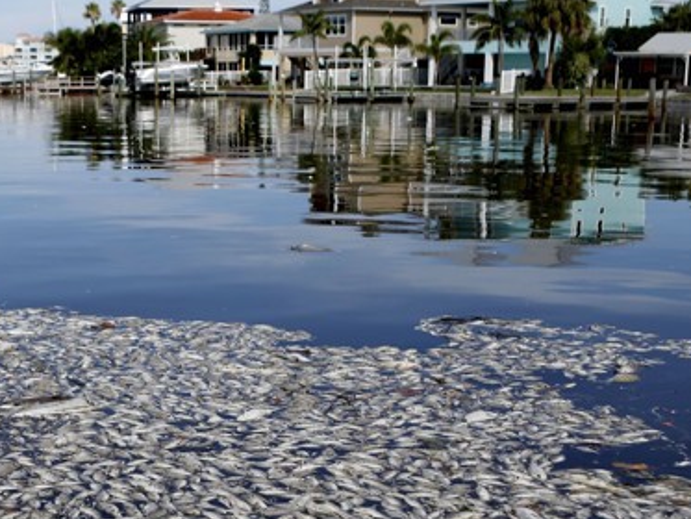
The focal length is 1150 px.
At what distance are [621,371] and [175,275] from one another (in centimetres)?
891

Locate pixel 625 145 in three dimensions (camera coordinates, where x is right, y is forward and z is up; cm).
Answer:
(1209, 5517, 493)

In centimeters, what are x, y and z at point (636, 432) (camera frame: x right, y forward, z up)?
(269, 1154, -166)

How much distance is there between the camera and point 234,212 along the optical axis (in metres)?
29.6

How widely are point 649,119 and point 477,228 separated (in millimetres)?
48984

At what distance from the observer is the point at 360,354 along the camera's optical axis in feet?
47.3

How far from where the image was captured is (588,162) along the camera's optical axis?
45333mm

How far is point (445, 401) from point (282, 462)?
109 inches

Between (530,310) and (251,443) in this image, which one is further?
(530,310)

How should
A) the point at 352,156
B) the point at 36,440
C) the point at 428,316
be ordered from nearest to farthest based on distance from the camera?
the point at 36,440, the point at 428,316, the point at 352,156

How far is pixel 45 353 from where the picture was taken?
13.9 metres

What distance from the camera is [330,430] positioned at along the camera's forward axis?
36.3 ft

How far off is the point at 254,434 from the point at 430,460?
5.46 feet

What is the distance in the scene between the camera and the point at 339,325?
16.3 meters

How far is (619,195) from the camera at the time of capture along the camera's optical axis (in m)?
34.4

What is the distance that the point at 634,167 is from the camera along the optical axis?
4386cm

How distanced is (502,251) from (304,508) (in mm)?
14985

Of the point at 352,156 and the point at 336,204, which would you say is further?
the point at 352,156

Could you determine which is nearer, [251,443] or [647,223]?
[251,443]

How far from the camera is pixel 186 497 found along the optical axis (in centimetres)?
902

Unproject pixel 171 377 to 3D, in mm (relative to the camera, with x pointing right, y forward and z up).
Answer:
(-1953, 12855, -1323)

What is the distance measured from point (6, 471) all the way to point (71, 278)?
10717 millimetres

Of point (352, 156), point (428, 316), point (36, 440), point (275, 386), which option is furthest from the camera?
point (352, 156)
